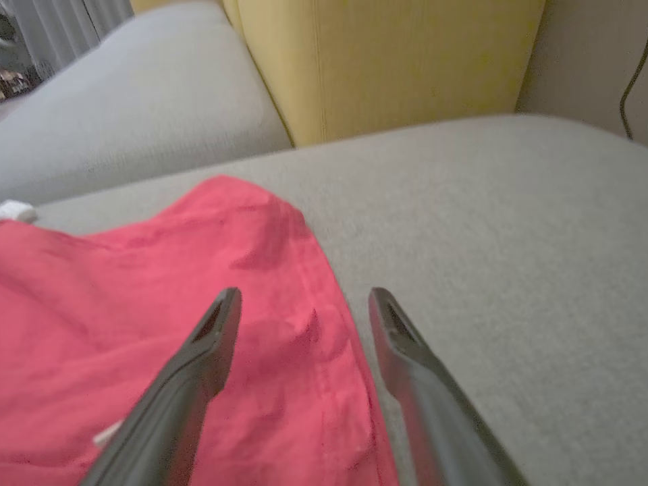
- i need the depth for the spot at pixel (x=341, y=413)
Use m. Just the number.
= 0.114
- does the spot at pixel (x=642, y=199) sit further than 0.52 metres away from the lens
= no
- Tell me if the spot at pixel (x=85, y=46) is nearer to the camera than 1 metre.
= no
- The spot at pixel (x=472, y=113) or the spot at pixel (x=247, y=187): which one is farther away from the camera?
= spot at pixel (x=472, y=113)
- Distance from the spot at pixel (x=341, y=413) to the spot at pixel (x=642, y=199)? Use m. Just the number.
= 0.243
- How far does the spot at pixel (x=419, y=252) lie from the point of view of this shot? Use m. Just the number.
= 0.189
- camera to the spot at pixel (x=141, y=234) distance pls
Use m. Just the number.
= 0.196
